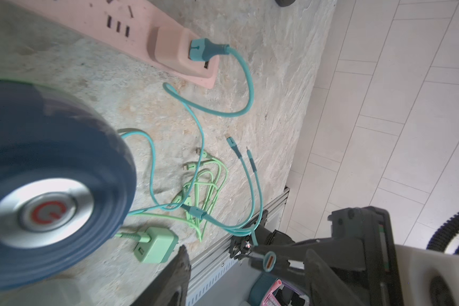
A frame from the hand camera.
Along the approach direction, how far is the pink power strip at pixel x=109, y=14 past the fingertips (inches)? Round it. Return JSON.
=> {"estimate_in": 4}
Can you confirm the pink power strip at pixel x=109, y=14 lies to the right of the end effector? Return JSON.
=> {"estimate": false}
